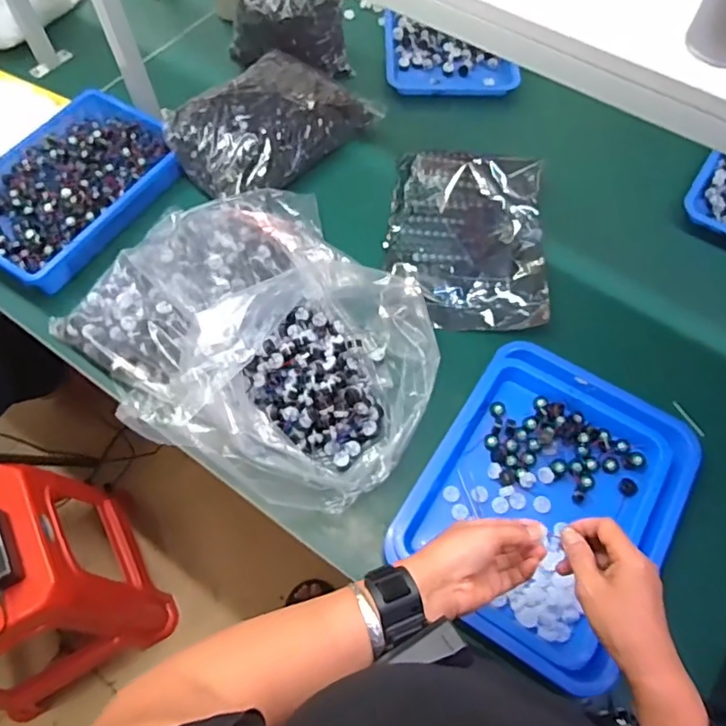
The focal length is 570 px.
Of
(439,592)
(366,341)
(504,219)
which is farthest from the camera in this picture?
(504,219)

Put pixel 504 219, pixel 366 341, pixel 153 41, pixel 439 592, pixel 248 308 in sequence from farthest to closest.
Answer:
pixel 153 41
pixel 504 219
pixel 366 341
pixel 248 308
pixel 439 592

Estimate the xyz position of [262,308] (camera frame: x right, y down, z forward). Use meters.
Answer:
(-0.122, -0.067, 0.689)

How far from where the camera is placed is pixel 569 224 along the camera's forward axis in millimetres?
1051

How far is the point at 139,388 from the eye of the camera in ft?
2.635

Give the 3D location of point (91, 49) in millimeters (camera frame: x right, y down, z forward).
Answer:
(-559, -645, 1168)

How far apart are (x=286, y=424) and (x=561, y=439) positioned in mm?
372

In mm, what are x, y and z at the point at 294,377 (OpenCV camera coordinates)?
(-91, 20, 753)

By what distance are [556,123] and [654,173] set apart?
0.191 m

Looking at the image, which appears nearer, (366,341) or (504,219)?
(366,341)

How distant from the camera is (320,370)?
0.762m

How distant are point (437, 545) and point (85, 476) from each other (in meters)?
1.318

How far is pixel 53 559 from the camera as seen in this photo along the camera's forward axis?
988 mm

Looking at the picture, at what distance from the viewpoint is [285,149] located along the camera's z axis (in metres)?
0.948

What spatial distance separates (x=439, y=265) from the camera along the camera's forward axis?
3.001ft

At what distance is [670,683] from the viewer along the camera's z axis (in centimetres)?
42.5

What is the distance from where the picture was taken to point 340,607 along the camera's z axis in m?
0.424

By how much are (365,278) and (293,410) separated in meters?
0.219

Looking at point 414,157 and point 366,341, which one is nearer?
point 366,341

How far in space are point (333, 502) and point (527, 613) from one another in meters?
0.267

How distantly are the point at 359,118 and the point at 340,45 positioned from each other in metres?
0.196

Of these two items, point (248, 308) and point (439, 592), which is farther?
point (248, 308)

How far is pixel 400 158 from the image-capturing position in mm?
1045
